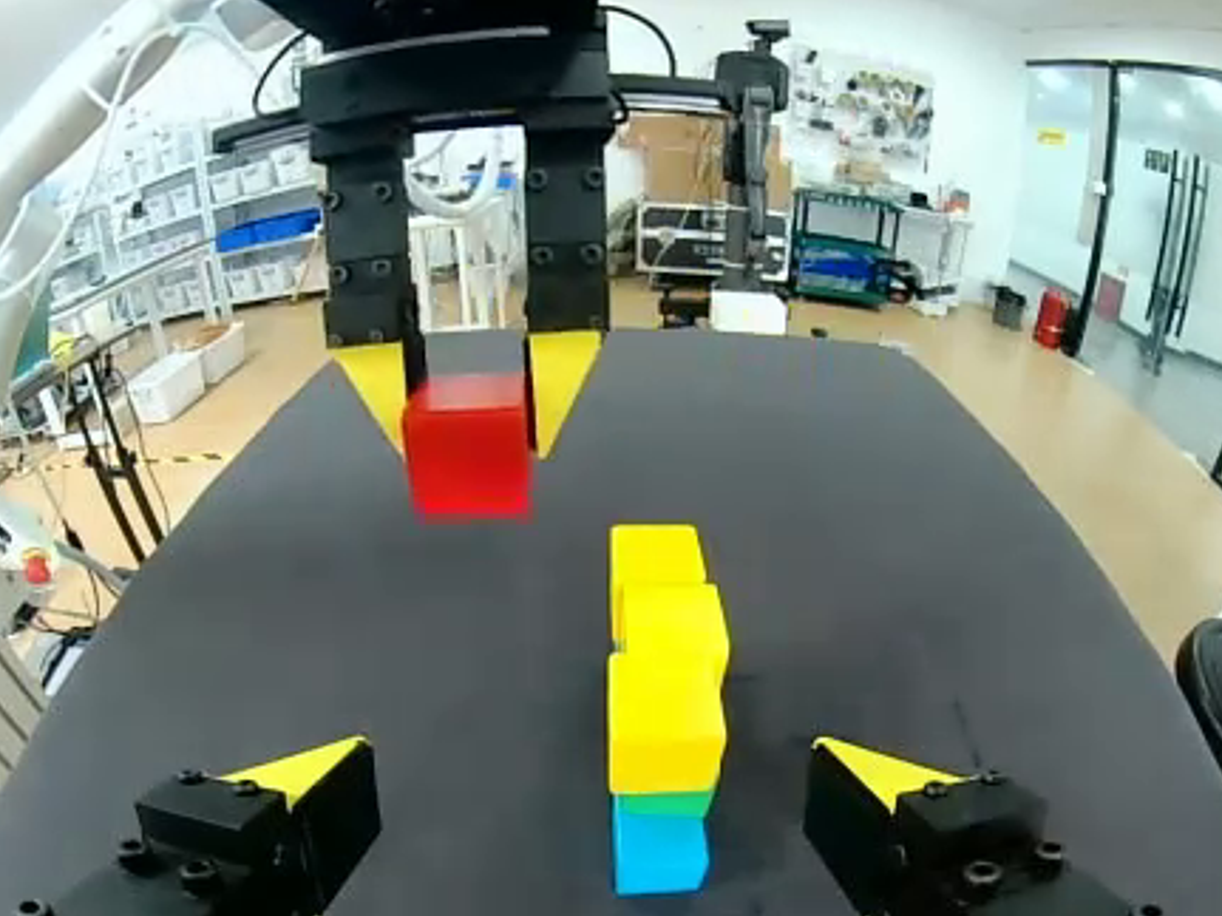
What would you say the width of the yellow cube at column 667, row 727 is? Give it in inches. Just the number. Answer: 1.2
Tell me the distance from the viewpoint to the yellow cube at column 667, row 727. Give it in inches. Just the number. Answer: 5.9
